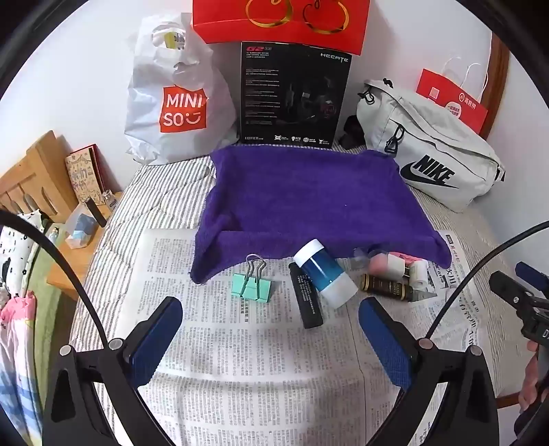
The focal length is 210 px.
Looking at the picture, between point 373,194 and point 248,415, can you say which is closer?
point 248,415

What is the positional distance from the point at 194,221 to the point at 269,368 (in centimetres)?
22.4

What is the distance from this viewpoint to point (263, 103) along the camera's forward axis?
0.360 metres

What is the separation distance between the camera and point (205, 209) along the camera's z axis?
264mm

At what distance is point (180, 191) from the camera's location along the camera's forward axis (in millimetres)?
334

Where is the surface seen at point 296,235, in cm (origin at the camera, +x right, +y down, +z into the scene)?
(2.9, -0.3, 24.2)

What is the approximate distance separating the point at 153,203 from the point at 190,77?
0.713 feet

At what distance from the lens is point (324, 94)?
34.2cm

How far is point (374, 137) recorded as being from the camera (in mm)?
369

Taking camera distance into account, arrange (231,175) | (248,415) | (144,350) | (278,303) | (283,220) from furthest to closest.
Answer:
(231,175), (283,220), (278,303), (248,415), (144,350)

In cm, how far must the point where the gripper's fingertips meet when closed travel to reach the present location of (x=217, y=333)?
11.2

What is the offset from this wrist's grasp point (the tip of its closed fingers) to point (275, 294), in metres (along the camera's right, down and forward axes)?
(0.005, 0.029, 0.105)

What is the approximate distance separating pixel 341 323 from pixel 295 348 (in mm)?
59

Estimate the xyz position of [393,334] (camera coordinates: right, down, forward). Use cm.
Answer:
(5.2, 4.1, 7.2)

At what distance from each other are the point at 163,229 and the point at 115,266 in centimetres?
9.3

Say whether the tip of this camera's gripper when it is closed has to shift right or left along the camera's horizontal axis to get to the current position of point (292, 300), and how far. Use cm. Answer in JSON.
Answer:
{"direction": "right", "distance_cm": 2.4}

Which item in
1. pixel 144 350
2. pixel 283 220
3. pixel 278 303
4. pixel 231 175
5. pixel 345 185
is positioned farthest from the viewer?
pixel 345 185

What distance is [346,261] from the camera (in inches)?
10.47

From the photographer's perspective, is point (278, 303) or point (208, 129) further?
point (208, 129)

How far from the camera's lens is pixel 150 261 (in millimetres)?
245

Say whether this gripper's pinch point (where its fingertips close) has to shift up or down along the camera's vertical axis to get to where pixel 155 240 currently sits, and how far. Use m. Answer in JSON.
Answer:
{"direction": "up", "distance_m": 0.032}

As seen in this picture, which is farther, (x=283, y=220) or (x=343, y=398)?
(x=283, y=220)

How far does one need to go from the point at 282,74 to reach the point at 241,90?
0.087 metres

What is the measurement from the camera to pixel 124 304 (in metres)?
0.205

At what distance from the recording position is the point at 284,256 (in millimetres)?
261

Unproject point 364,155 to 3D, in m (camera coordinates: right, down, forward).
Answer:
(0.194, -0.172, 0.382)

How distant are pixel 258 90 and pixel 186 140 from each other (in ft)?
0.558
